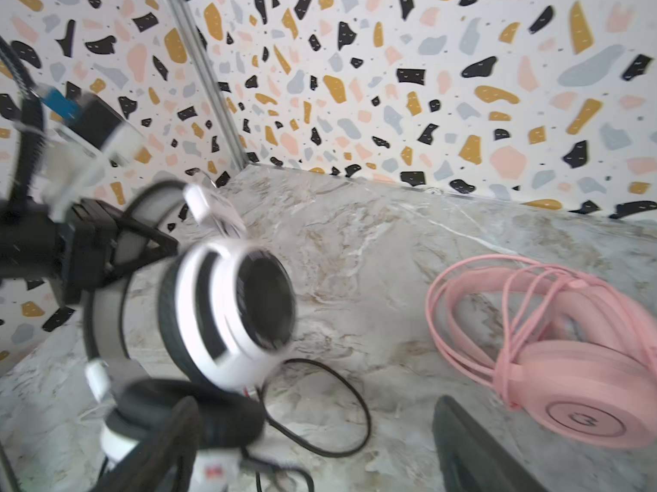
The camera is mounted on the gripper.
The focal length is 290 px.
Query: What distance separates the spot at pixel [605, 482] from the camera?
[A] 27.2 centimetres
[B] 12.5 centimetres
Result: A
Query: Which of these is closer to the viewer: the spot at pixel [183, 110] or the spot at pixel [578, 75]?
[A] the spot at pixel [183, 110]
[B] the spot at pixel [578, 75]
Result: B
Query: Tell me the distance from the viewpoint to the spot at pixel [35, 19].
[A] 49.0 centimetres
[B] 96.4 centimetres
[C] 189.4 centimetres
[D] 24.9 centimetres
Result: A
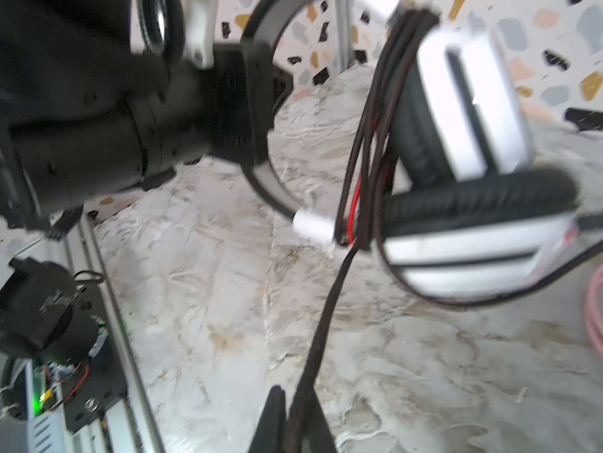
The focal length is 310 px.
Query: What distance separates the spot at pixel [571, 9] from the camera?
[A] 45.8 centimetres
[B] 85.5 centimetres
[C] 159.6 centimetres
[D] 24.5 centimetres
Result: A
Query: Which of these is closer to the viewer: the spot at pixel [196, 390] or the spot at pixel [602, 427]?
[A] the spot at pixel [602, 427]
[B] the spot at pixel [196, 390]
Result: A
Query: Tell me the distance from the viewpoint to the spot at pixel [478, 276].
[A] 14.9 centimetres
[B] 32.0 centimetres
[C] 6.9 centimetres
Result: A
